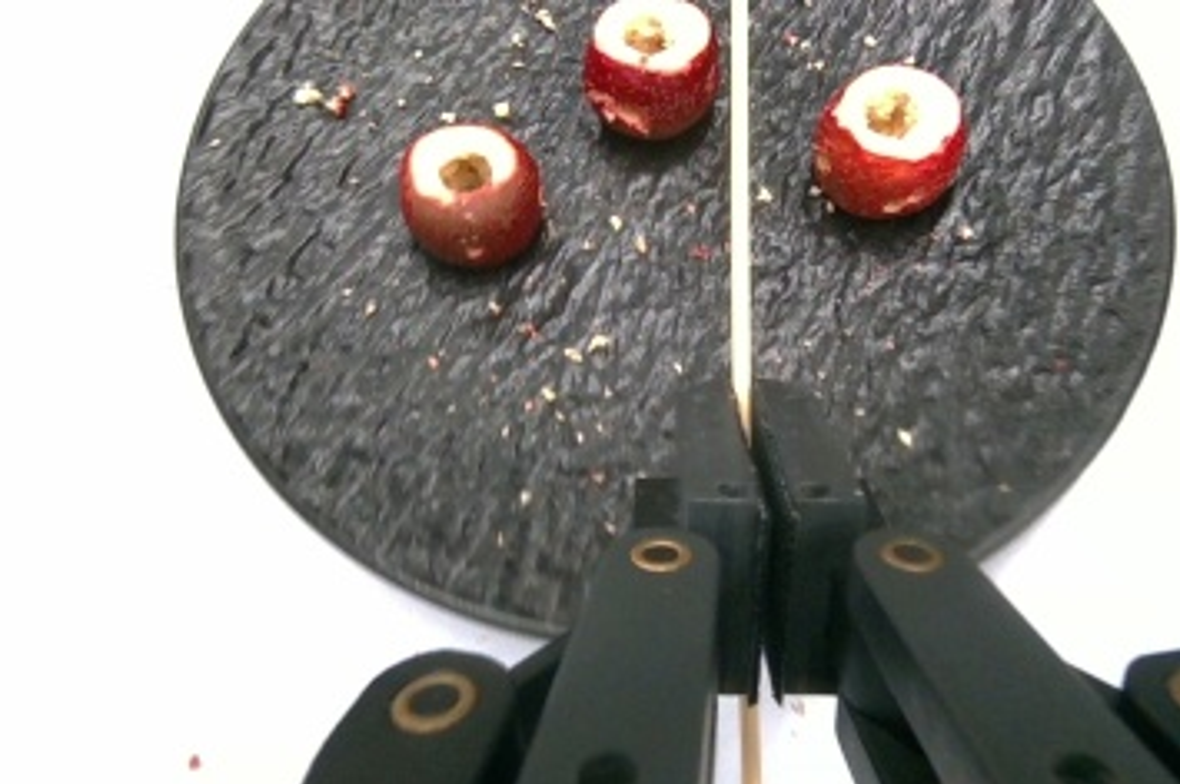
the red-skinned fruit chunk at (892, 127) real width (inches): 1.2
